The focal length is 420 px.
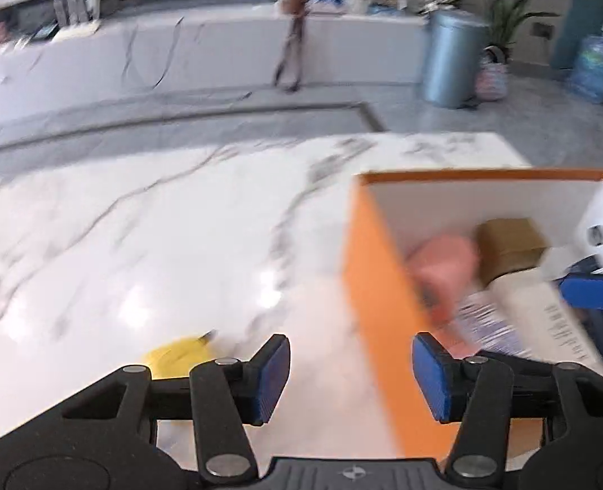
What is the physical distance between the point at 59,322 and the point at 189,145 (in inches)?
41.64

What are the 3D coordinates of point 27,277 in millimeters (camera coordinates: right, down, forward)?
(-292, 34, 378)

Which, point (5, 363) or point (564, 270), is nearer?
point (5, 363)

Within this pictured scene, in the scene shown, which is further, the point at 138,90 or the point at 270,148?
the point at 138,90

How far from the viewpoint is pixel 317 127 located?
1.433 metres

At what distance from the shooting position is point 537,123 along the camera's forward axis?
5.308ft

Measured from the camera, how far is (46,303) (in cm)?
35.7

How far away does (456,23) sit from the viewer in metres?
1.403

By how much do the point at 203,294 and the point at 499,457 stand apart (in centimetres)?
34.2

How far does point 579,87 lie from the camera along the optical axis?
1.999 meters

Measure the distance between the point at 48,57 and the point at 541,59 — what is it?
2573 mm

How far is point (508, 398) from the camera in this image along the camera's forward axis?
77 mm

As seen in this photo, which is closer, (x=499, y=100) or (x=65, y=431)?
(x=65, y=431)

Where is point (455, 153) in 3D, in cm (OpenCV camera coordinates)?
(22.3, -13.6, 58.0)

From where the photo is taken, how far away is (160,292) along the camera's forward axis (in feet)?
1.234

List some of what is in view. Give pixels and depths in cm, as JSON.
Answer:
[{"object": "marble counter", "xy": [125, 250], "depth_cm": 41.2}, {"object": "orange-rimmed box", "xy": [486, 175], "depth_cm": 34.1}, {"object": "brown carton", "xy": [511, 241], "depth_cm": 35.9}, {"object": "cream box", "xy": [548, 311], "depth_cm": 33.3}, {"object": "pink jug", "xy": [444, 256], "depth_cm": 34.4}]

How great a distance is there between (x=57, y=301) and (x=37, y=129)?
4.727 feet

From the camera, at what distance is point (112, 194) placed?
47.8cm
